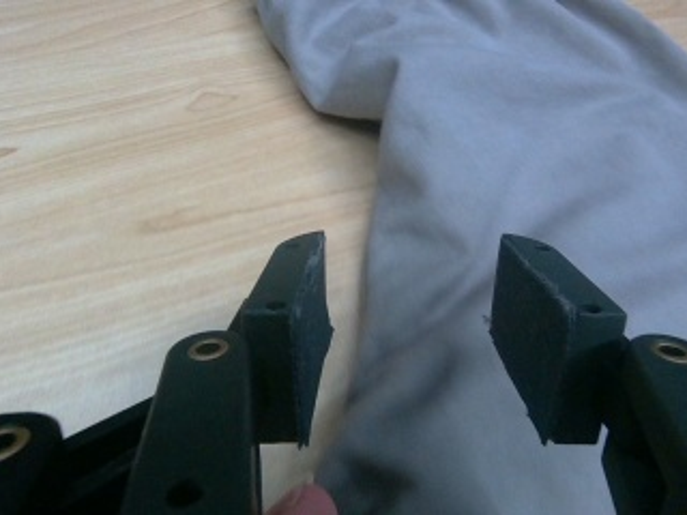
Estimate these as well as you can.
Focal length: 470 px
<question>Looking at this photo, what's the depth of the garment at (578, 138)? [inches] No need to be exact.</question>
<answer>8 inches</answer>
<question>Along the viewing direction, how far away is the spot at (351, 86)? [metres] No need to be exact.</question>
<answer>0.19 metres</answer>
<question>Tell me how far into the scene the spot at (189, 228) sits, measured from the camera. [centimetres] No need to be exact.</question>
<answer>16 centimetres</answer>
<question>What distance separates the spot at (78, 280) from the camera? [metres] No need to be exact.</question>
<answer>0.15 metres</answer>
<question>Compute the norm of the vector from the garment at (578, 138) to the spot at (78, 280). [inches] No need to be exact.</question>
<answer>8 inches</answer>
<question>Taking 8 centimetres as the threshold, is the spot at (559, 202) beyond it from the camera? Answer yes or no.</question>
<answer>yes</answer>
